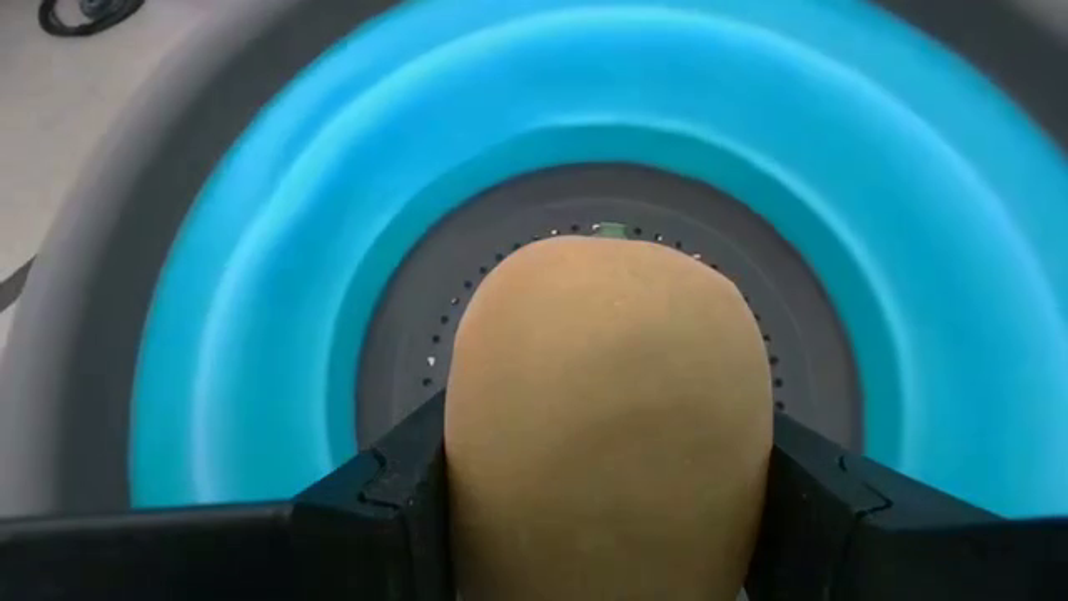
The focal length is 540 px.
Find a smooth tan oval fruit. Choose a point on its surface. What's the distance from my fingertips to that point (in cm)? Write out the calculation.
Where the fingertips would meet: pixel (588, 400), depth ≈ 11.0 cm
Smooth tan oval fruit: pixel (609, 399), depth ≈ 6.3 cm
Ahead = object depth - fingertip depth = 6.3 - 11.0 = -4.7 cm
Right of the fingertips ≈ -0.2 cm
Down from the fingertips ≈ -0.8 cm
Total distance = √(ahead² + right² + down²) = √((-4.7)² + (-0.2)² + (-0.8)²) = 4.8 cm
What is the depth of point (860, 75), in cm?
12.0
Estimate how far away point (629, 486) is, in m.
0.06
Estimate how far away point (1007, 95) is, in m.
0.10
